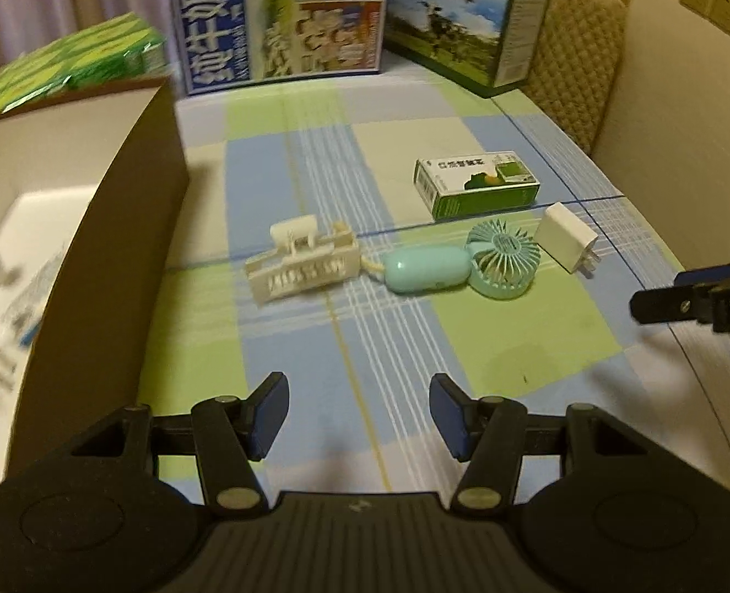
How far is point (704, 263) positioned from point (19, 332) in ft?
3.778

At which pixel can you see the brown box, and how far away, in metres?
(111,239), 0.213 metres

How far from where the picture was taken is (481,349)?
0.292 metres

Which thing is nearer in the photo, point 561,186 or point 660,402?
point 660,402

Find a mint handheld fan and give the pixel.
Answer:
[466, 264]

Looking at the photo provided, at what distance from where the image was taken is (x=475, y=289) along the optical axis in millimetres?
320

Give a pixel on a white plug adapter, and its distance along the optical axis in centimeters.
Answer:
(567,235), 32.5 centimeters

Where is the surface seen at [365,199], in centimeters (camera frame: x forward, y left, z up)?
(37.6, 0.0, 9.1)

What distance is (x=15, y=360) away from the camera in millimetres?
213

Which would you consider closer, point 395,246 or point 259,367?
point 259,367

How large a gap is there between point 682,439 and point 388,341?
10.35 inches

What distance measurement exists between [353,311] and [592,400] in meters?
0.196

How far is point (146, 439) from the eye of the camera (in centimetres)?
7.4

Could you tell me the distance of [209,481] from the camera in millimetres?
65

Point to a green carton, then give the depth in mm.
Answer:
[477,184], 355 mm

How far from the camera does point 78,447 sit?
6.8cm

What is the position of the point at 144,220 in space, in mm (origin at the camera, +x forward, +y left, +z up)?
(266, 162, 54)

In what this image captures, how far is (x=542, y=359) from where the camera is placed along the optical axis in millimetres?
288

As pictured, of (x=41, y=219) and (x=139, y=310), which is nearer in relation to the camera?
(x=139, y=310)

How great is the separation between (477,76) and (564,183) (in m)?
0.209

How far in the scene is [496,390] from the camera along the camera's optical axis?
273 mm
